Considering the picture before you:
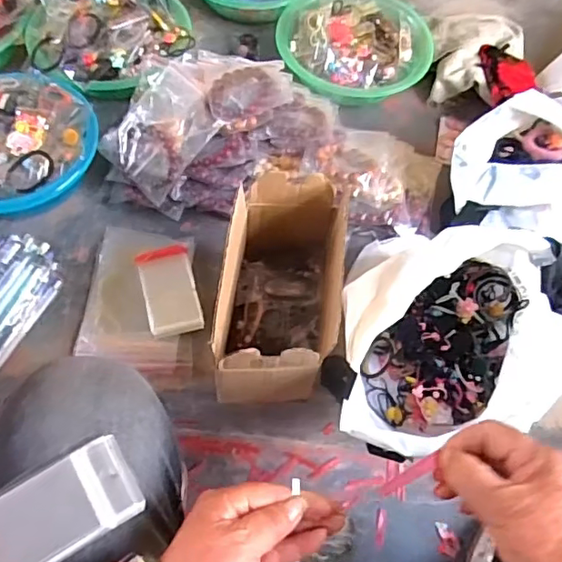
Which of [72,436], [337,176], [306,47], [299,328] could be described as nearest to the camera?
[72,436]

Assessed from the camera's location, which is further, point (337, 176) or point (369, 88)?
point (369, 88)

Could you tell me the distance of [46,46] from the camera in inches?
32.35

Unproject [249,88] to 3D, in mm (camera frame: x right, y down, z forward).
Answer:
(-41, -248, 736)

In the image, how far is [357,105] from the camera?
2.907 feet

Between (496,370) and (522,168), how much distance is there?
260 millimetres

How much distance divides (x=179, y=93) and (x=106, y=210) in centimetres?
19.0

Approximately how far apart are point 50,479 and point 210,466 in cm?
48.0

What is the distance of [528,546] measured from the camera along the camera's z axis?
0.303 m

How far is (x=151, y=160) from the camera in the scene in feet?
2.445

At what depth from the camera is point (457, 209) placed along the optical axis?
0.773m

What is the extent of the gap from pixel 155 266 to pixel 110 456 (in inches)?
15.44

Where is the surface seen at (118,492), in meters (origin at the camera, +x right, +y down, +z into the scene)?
(-0.102, 0.133, 0.359)

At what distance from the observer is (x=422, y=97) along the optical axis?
0.919m

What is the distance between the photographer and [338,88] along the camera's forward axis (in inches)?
33.74

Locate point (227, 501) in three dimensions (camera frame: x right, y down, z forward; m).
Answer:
(-0.034, 0.140, 0.362)

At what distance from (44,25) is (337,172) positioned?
19.22 inches

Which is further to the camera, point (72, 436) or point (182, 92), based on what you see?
point (182, 92)

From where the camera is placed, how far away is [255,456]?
2.664ft

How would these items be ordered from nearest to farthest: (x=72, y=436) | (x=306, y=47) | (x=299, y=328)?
(x=72, y=436), (x=299, y=328), (x=306, y=47)

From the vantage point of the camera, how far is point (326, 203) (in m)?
0.644

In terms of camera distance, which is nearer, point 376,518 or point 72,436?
point 72,436

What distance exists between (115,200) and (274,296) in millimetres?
284
